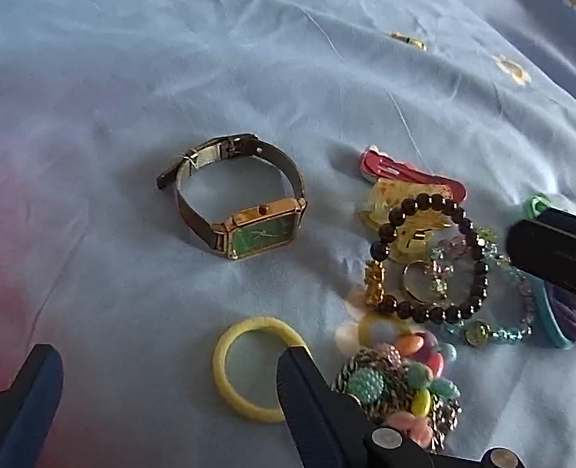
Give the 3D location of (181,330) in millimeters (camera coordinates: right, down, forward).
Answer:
(-38, 35, 150)

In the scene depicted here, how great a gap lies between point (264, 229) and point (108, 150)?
0.292 feet

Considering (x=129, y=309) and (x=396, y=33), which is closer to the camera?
(x=129, y=309)

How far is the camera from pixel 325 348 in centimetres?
16.1

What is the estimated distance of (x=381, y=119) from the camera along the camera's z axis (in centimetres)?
23.9

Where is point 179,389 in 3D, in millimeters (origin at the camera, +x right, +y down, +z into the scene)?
(-35, 53, 137)

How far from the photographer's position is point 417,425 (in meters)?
0.139

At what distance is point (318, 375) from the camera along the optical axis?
10.3 cm

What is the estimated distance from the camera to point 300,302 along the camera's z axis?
17.0cm

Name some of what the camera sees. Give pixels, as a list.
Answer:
- yellow ring (254, 379)
- dark bead bracelet (430, 266)
- green-faced watch (245, 204)

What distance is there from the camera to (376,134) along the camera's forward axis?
0.234 m

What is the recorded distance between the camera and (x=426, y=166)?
23.2cm

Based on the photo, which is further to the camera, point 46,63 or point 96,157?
point 46,63

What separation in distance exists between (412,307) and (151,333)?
10.8cm

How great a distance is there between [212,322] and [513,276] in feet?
0.512

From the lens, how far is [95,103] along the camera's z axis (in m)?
0.208

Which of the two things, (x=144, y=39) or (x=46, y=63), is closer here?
(x=46, y=63)

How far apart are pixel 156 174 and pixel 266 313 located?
84 mm
